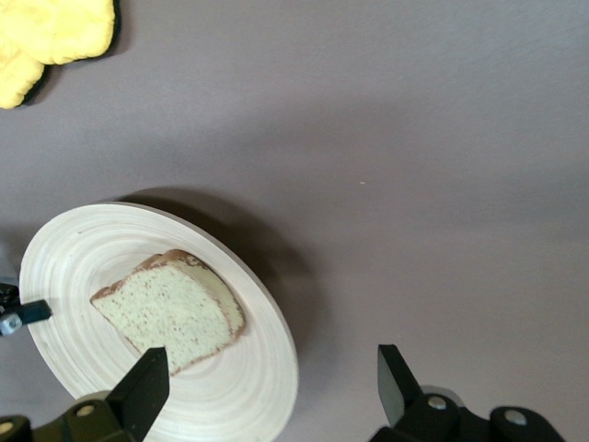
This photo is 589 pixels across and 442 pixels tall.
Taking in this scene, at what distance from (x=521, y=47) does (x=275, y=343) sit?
0.919ft

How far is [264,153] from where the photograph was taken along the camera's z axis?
28.5 centimetres

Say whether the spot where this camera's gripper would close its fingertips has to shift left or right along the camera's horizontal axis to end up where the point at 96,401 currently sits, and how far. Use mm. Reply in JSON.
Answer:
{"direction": "left", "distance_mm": 51}

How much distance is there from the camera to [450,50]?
0.748 ft

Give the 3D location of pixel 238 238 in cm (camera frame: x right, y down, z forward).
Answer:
(-5.2, 1.5, 32.3)

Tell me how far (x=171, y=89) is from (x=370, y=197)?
181mm

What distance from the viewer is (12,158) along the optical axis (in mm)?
357

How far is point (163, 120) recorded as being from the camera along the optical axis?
29.8cm

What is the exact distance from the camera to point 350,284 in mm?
310

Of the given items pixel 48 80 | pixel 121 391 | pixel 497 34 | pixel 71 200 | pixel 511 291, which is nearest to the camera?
pixel 121 391

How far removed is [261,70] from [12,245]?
1.199 ft

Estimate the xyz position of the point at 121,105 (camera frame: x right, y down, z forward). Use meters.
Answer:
(-0.151, -0.100, 0.303)

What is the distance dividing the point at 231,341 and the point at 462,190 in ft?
0.758

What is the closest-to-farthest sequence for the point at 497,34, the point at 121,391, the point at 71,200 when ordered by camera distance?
the point at 121,391 → the point at 497,34 → the point at 71,200

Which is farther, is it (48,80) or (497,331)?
(48,80)

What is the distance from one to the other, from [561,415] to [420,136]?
0.272m

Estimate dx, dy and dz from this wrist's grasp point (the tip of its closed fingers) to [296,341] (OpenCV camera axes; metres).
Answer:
(0.011, 0.058, 0.188)

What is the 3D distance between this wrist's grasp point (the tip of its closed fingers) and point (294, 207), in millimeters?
151

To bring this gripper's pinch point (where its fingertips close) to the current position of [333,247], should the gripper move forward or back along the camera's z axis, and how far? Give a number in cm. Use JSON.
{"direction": "forward", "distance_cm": 13.7}

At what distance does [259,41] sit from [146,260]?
0.208m

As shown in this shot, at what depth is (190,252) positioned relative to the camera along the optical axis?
30.6 cm

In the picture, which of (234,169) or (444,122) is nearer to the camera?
(444,122)

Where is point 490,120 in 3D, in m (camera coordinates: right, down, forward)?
(0.129, -0.068, 0.237)

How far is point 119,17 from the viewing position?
0.276m

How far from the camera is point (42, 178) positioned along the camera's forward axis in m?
0.357

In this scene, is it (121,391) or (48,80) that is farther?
(48,80)

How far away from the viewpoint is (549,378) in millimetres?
293
